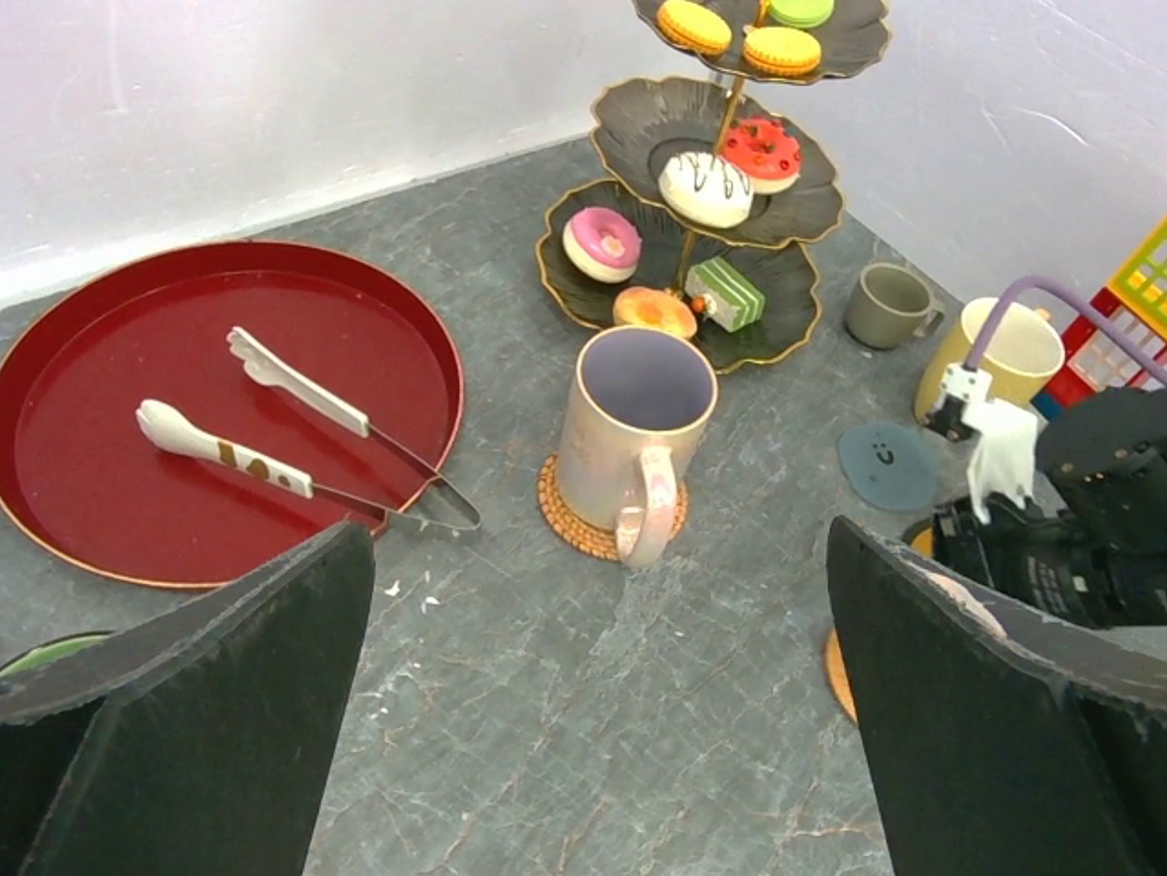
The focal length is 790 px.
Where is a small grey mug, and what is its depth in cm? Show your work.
Location: (892, 309)
Opposite edges: (880, 349), (911, 271)
Span in the image = sqrt((911 - 880)^2 + (349 - 271)^2) = 84 px
Actual span ≈ 7.7 cm
Distance = focal length * actual span / span in the image = 790 * 7.7 / 84 = 72.4 cm
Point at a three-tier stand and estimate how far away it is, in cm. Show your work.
Location: (660, 117)
Opposite edges: (591, 134), (841, 196)
Span in the image = sqrt((841 - 591)^2 + (196 - 134)^2) = 258 px
Actual span ≈ 19.5 cm
Distance = focal length * actual span / span in the image = 790 * 19.5 / 258 = 59.7 cm
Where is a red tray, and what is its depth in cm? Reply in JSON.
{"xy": [157, 519], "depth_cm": 49.2}
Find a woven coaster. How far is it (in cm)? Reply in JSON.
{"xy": [591, 539], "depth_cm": 53.3}
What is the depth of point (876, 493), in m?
0.606
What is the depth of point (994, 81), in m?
0.704
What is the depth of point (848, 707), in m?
0.491
